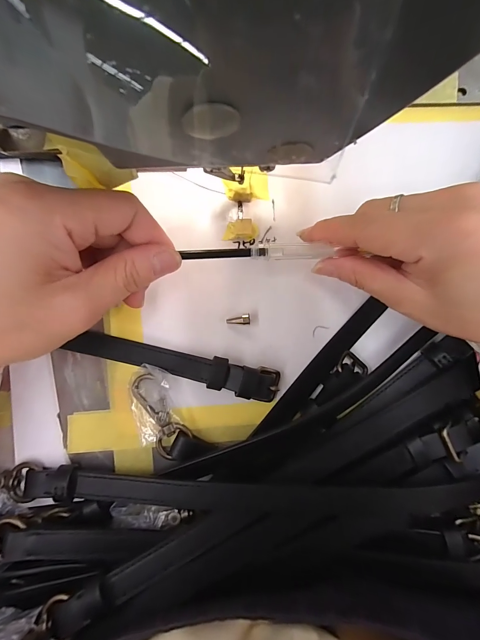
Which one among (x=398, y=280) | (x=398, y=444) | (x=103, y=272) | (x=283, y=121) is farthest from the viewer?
(x=398, y=444)

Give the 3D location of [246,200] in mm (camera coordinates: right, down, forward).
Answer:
(5, -80, 203)

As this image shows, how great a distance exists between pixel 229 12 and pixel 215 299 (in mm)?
146

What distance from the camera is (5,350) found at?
4.55 inches

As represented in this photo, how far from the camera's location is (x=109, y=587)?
0.158 metres

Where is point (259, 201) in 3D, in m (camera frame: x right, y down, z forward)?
(0.013, -0.081, 0.206)

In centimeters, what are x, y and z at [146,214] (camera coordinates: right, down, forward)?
(-4.3, -4.8, 13.8)

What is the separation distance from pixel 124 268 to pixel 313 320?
0.414 ft

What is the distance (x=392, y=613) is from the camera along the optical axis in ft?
0.504

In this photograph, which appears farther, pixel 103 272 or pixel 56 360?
pixel 56 360

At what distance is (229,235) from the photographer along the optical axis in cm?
20.4

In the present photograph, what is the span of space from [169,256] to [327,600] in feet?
0.647

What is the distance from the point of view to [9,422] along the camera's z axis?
0.194 meters

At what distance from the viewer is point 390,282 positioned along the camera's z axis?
0.156 m

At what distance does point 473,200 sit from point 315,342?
11.2cm

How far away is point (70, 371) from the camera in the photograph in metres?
0.196

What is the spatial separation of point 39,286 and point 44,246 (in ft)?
0.049

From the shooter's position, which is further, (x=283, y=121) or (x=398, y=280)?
(x=398, y=280)

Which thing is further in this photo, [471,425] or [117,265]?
[471,425]

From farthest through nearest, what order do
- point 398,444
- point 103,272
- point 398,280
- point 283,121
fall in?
point 398,444
point 398,280
point 103,272
point 283,121

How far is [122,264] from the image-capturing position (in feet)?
0.444

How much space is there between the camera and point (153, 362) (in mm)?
193

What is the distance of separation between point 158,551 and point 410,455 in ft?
0.501
